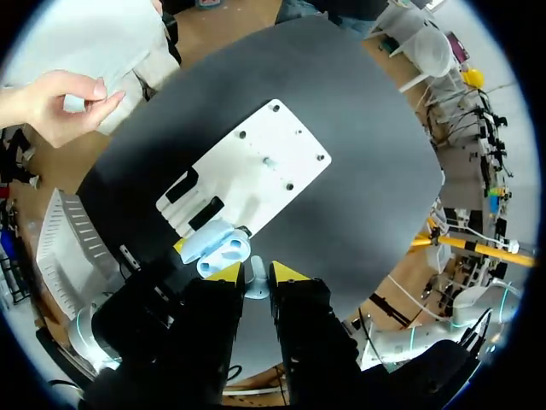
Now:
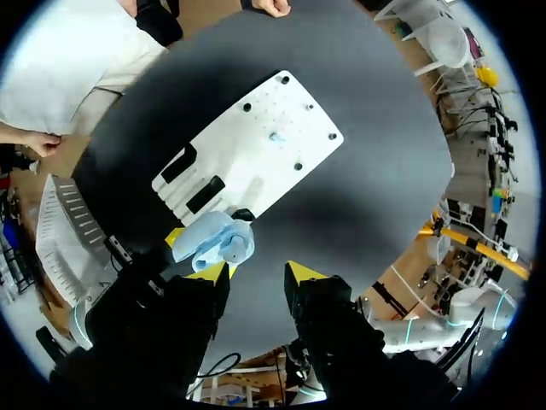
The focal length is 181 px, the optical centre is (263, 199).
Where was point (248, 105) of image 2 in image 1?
[243, 132]
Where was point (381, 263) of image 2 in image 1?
[377, 272]
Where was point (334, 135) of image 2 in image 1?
[322, 156]
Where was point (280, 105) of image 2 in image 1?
[272, 131]
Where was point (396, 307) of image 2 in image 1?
[399, 320]
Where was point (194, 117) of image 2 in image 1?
[195, 143]
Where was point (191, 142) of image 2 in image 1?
[193, 166]
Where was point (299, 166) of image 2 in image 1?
[291, 186]
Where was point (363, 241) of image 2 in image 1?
[356, 253]
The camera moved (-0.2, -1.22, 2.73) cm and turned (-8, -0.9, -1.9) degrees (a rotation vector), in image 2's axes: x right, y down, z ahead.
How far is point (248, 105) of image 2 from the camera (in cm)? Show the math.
Same point in image 1: (243, 132)
Lens distortion: too large to triangulate
Depth by eye ≈ 24.5 cm
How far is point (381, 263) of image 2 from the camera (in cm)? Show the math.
Same point in image 1: (377, 272)
Lens distortion: too large to triangulate
Depth by eye ≈ 34.4 cm
